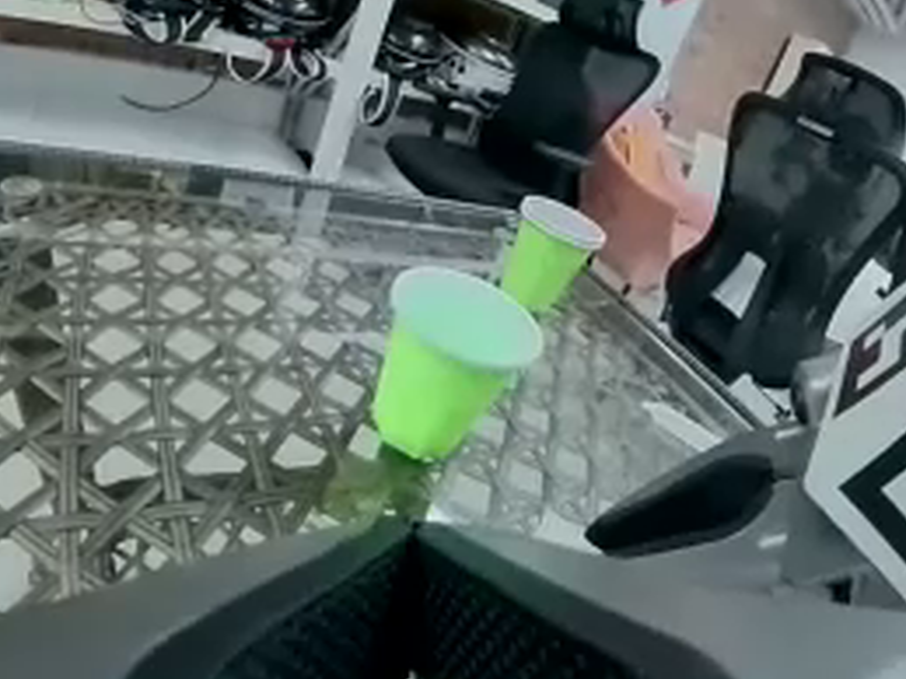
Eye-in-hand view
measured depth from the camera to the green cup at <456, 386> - 22 centimeters.
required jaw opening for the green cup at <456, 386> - 6 centimeters.
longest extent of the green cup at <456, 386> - 9 centimeters.
